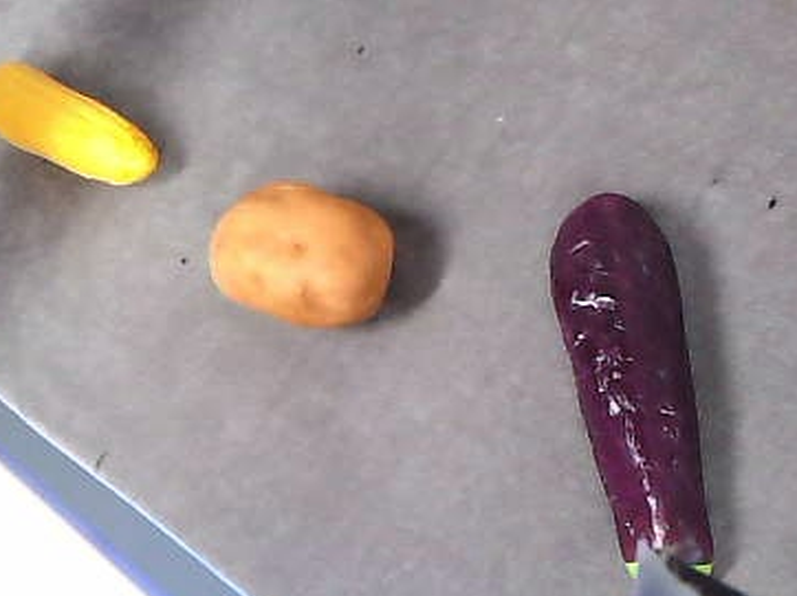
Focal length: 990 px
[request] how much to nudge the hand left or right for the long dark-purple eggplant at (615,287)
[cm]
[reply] right: 11.6 centimeters
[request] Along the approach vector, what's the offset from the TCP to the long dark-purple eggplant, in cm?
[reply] around 24.4 centimeters
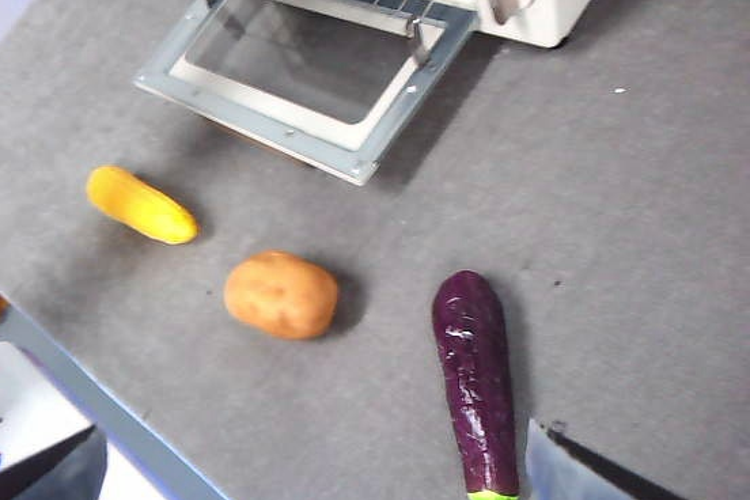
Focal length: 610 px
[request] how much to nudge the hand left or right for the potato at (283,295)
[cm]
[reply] left: 2.9 centimeters
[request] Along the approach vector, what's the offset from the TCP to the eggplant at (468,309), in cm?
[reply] around 25.3 centimeters
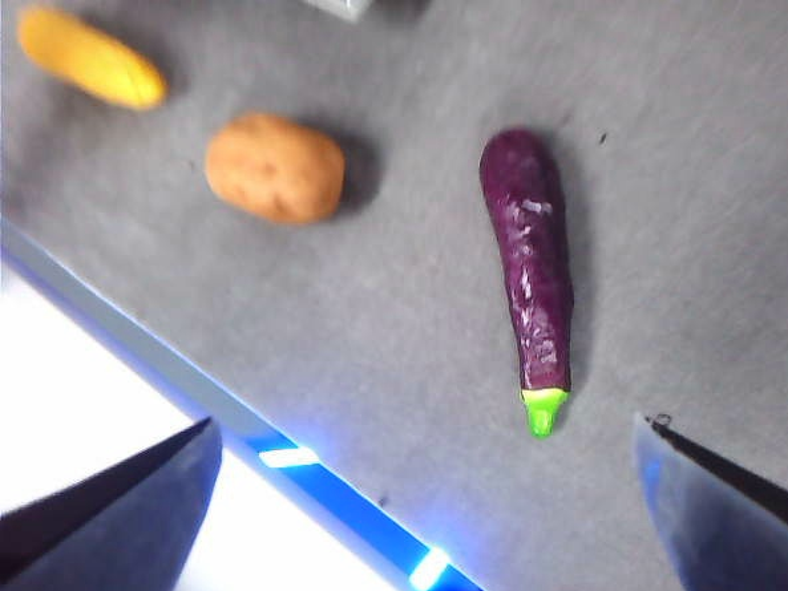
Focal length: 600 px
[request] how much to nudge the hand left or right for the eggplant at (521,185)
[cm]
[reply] right: 4.6 centimeters
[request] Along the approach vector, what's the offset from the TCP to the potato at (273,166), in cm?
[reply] around 23.2 centimeters
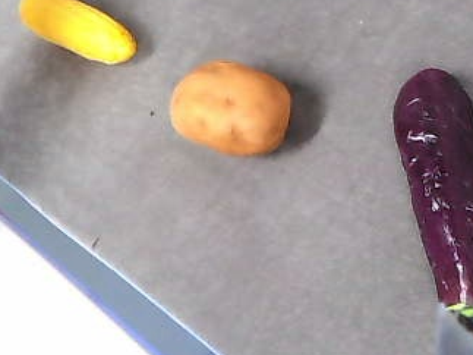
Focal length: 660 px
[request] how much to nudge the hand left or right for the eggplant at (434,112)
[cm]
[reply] right: 12.5 centimeters
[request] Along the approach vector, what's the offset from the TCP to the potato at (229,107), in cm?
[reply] around 30.9 centimeters
